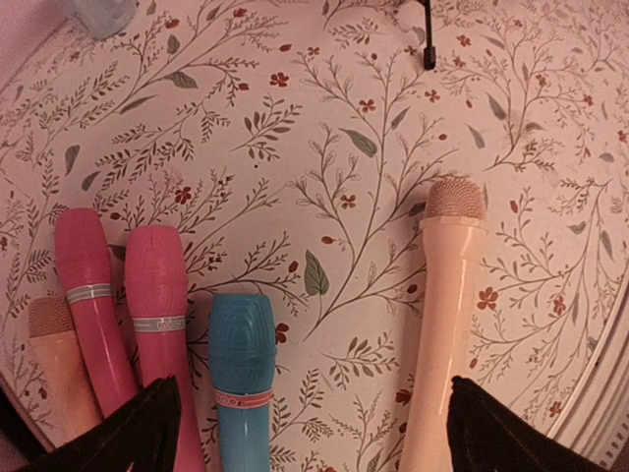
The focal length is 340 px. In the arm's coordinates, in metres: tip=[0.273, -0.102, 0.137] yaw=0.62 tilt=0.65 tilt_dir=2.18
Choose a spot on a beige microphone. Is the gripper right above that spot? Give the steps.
Beige microphone: pixel (442, 316)
Going straight down, the gripper lands at: (310, 345)
Offset right in the image: about 0.086 m
Offset up in the image: about 0.019 m
Image right, in the arm's axes = (cos(yaw), sin(yaw)) = (cos(0.62), sin(0.62)) = (0.814, 0.581)
Image up, in the arm's axes = (-sin(yaw), cos(yaw)) = (-0.581, 0.814)
Move = offset right * image right + offset up * image up = 0.086 * (0.814, 0.581) + 0.019 * (-0.581, 0.814) = (0.059, 0.065) m
Target = tip + move = (0.273, -0.102) + (0.059, 0.065) = (0.332, -0.037) m
Length of the move = sqrt(0.059^2 + 0.065^2) = 0.088 m
Lined up (within 0.02 m)? 0.088 >= 0.02, so no
